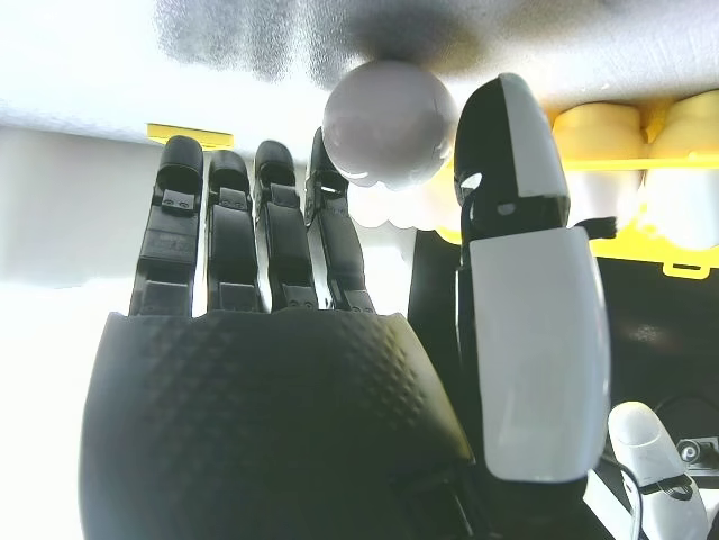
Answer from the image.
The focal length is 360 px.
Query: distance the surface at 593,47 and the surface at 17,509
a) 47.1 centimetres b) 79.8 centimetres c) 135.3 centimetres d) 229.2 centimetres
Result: a
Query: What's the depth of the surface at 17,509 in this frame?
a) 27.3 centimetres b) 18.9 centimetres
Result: a
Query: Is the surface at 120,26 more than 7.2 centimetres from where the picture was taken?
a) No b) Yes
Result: b
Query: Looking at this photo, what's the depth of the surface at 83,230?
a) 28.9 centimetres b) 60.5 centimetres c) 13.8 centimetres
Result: a
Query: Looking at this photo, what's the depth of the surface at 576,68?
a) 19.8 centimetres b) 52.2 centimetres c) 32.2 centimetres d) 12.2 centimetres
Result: d
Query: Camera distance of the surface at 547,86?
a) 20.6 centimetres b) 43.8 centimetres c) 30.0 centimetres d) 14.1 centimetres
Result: d
